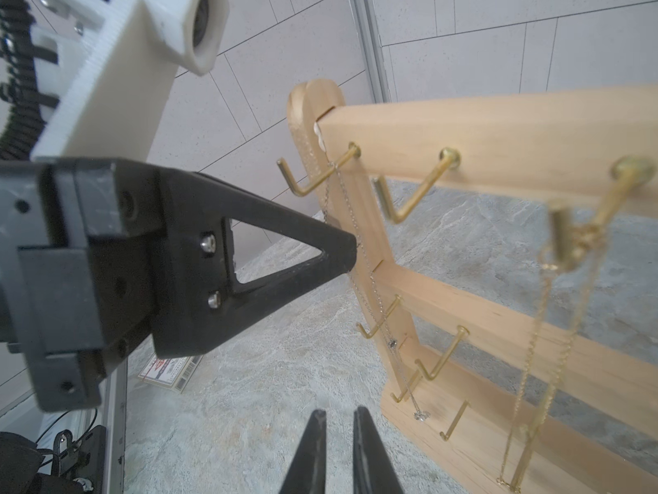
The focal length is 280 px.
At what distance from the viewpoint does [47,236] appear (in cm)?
7.8

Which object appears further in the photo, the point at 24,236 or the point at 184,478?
the point at 184,478

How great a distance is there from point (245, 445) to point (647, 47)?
61.2 cm

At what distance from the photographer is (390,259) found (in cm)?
18.2

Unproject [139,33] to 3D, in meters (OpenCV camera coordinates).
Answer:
(-0.071, -0.075, 0.111)

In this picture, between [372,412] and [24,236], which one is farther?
[372,412]

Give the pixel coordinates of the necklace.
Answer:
(392, 342)

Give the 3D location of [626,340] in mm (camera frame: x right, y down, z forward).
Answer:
(288, 84, 253)

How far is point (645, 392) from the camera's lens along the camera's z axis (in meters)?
0.09

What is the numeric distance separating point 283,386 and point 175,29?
350 millimetres

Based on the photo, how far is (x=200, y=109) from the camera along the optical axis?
0.52m

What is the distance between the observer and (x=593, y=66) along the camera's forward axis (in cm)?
34.0

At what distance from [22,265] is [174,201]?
0.138 feet

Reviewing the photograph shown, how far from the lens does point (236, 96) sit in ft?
1.77

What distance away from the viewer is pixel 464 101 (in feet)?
0.27

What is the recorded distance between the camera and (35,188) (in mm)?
75

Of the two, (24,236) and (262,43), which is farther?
(262,43)

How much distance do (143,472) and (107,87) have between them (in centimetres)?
43.3
